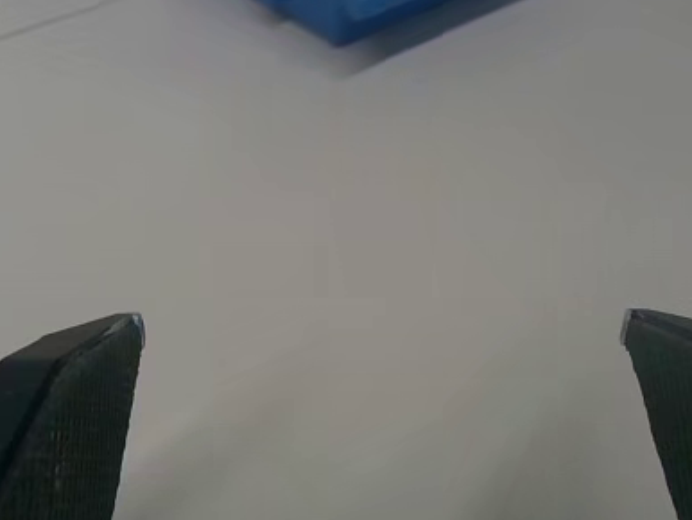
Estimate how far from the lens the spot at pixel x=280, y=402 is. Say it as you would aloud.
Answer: Fourteen centimetres.
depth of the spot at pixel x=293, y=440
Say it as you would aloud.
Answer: Thirteen centimetres.
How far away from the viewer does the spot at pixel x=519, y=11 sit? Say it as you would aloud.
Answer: Twenty-eight centimetres.
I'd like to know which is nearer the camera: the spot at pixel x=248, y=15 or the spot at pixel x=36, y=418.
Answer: The spot at pixel x=36, y=418.
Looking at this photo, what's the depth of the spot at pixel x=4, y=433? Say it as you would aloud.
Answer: Six centimetres.
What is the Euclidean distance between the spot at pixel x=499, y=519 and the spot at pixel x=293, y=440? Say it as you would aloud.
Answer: Four centimetres.
